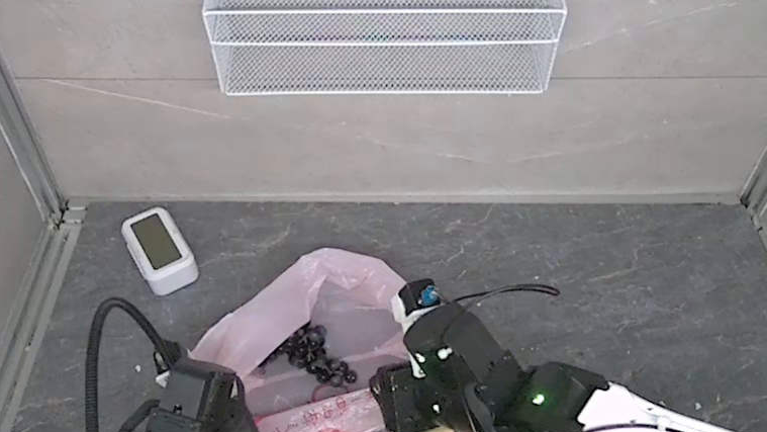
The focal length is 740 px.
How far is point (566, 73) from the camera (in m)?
1.08
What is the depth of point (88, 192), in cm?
124.9
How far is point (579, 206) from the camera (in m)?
1.23
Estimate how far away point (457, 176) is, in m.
1.23
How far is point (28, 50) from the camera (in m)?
1.05
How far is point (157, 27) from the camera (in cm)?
102.8
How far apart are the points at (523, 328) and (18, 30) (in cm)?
82.5
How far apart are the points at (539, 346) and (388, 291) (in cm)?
24.4
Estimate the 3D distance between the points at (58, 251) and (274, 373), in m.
0.45
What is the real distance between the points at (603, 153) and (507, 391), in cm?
70.3
